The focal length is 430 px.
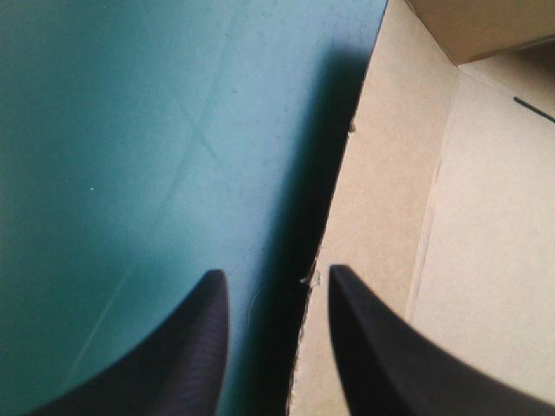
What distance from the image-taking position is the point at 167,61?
0.239 meters

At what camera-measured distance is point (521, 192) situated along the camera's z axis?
12.96 inches

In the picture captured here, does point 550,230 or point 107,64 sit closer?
point 107,64

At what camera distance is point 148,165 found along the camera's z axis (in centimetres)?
22.9

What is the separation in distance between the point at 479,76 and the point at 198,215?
235mm

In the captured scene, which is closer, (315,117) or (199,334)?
(199,334)

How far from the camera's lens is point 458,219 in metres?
0.306

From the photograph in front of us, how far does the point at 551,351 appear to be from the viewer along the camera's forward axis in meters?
0.326

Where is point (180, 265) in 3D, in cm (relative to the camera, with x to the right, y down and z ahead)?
(-5.0, 4.2, 23.0)

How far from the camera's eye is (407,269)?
278 mm

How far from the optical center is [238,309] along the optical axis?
0.783ft

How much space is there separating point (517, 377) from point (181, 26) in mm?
328

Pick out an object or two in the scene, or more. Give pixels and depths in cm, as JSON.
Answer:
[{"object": "teal-green cover", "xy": [131, 131], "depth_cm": 22.8}]

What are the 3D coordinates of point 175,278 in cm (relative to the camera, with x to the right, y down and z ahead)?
(-5.2, 4.9, 22.8)

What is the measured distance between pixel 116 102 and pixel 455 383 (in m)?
0.209

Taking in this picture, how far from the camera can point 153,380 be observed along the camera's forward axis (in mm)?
68

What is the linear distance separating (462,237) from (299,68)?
165 millimetres

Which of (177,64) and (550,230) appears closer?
(177,64)
